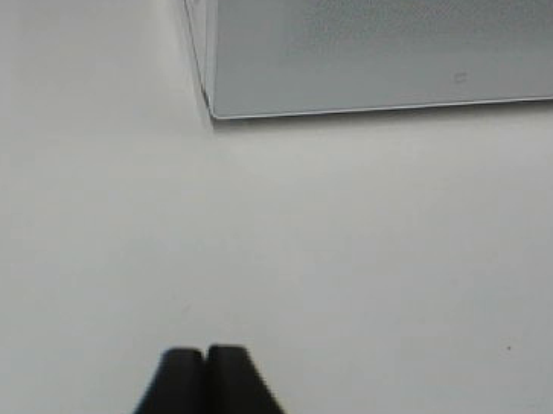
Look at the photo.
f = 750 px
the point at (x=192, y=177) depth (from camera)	49.7 centimeters.
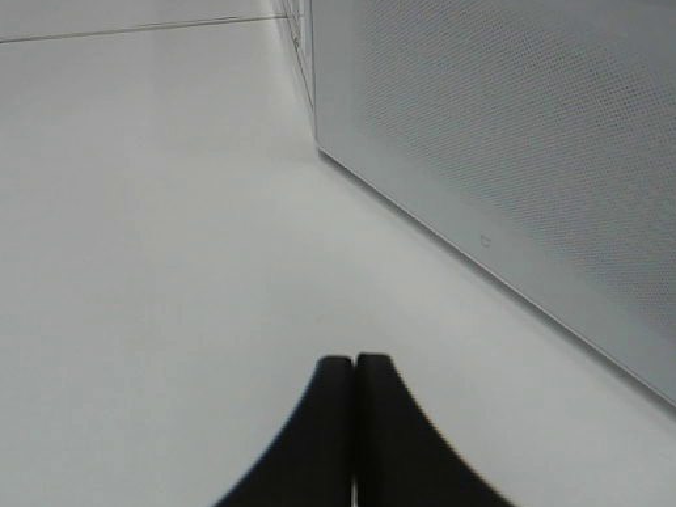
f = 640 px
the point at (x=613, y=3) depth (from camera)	27.3 centimeters.
